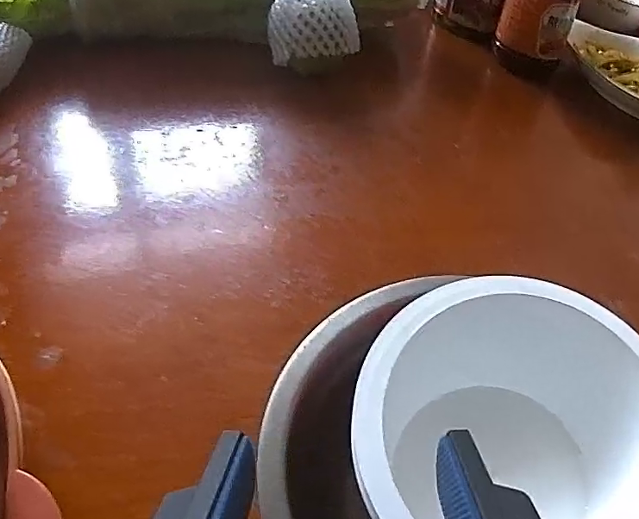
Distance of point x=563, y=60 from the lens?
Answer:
Around 43.8 cm.
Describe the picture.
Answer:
A gripper reaches over a white round container sitting in a metal bowl on a shiny reddish-brown table, with bottles, a dish of food and white foam netting at the far edge.
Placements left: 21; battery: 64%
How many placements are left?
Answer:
There are 21 placements left.
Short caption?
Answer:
Nested containers on a glossy tabletop
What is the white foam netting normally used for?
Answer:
It is normally used to cushion fruit so it doesn't bruise.
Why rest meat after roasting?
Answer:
Resting lets the juices settle so the meat stays moist when it is cut.
